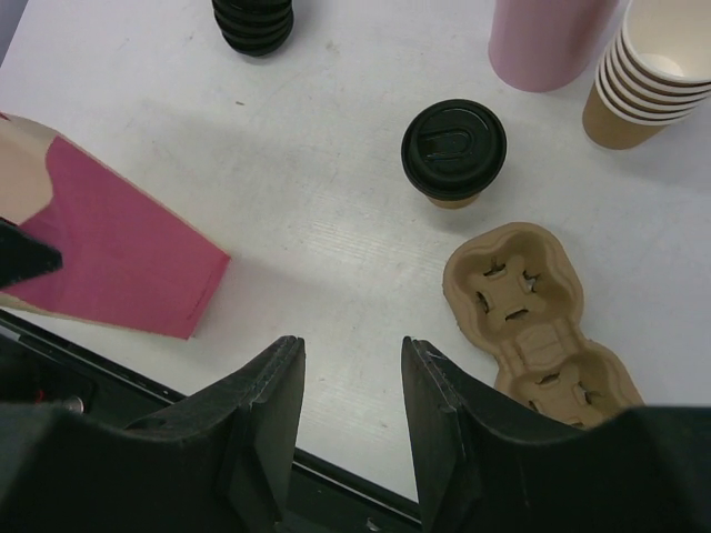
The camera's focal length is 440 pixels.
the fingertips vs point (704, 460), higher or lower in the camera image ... Higher
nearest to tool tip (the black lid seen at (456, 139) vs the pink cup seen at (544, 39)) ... The black lid
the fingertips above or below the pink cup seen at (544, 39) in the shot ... Below
